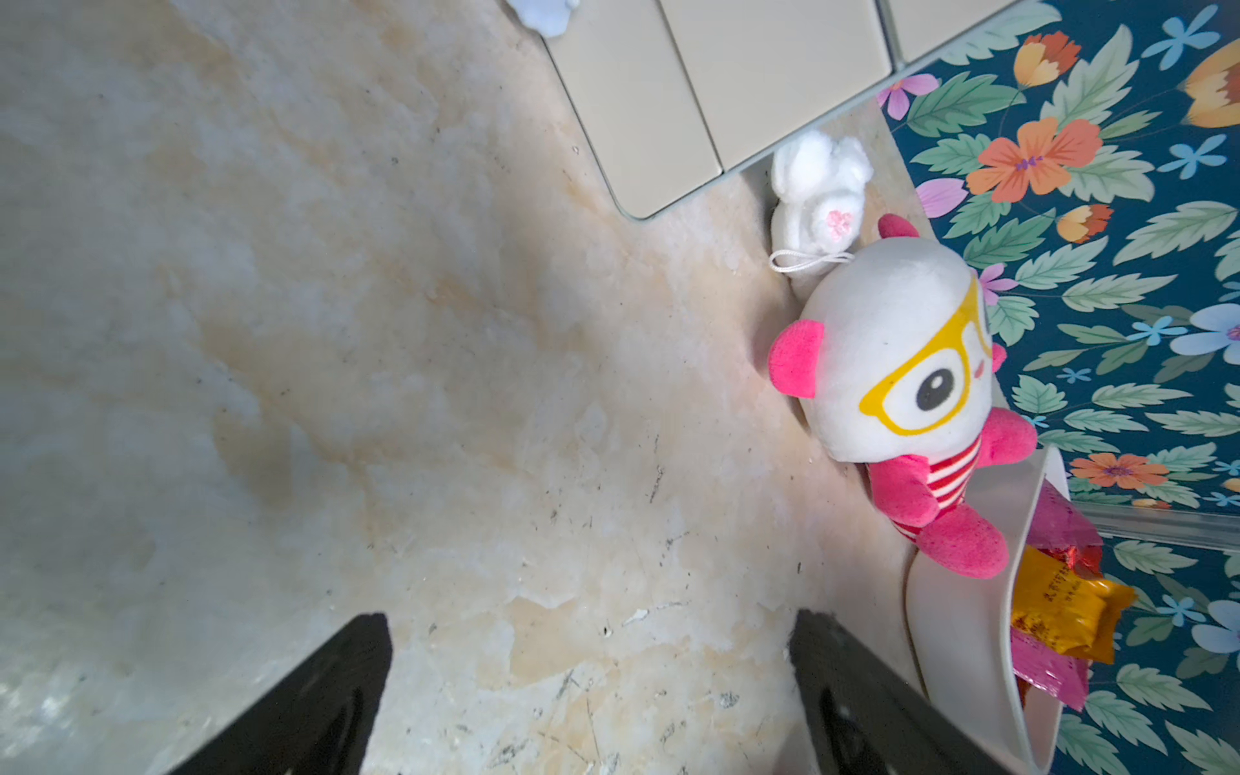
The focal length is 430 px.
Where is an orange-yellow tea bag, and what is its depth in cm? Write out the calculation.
Pixel: (1065, 609)
Edge pixels: (1051, 648), (1080, 578)
Size in pixels = sqrt((1080 - 1051)**2 + (648 - 578)**2) = 76 px
Actual size ~ 4.8 cm
Distance = focal length * actual size / size in pixels = 430 * 4.8 / 76 = 27.2 cm
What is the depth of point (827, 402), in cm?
22.9
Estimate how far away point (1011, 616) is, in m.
0.309
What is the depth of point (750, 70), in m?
0.130
